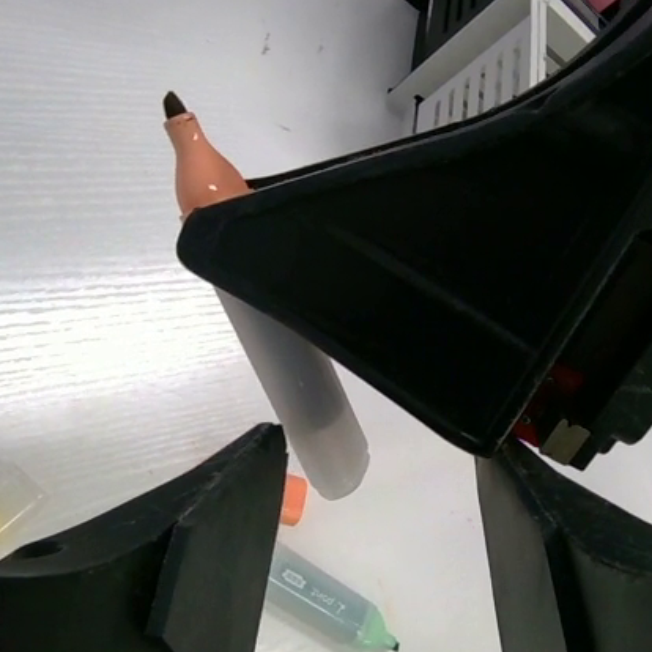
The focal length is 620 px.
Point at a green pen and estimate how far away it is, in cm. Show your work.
Position in the image: (300, 588)
Opposite edges: (318, 627), (344, 586)
Size in the image = √((344 − 318)² + (627 − 586)²) = 49 px
Real size ≈ 2.2 cm
Distance from the camera = focal length × real size / size in the image = 620 × 2.2 / 49 = 27.8 cm
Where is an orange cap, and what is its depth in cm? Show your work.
Position in the image: (296, 504)
Opposite edges: (290, 525), (298, 475)
Size in the image = √((298 − 290)² + (525 − 475)²) = 51 px
Real size ≈ 2.3 cm
Distance from the camera = focal length × real size / size in the image = 620 × 2.3 / 51 = 28.0 cm
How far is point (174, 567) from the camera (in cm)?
8.2
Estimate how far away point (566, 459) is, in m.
0.121
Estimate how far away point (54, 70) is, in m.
0.279
